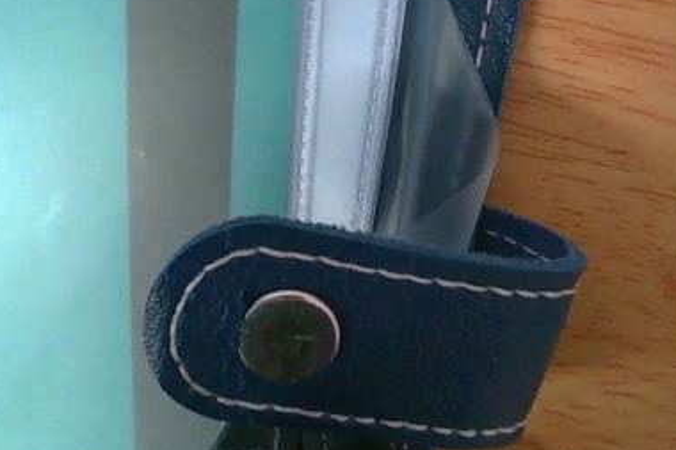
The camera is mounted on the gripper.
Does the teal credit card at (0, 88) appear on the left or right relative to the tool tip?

The answer is left.

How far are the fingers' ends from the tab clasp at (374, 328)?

3.7cm.

